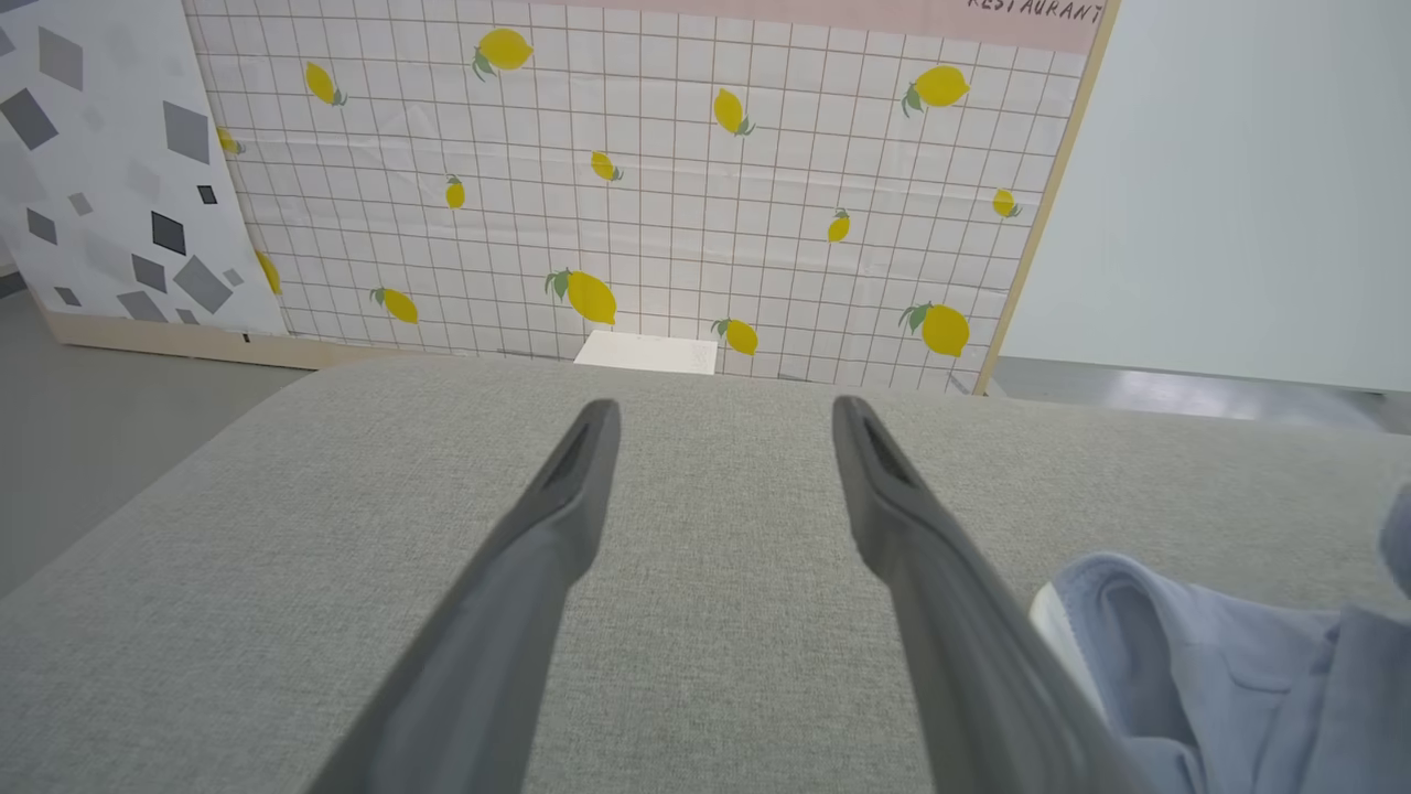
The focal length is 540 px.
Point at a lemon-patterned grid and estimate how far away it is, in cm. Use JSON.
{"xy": [658, 202], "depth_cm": 80.5}
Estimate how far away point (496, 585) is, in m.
0.067
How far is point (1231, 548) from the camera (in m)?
0.264
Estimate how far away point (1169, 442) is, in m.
0.362
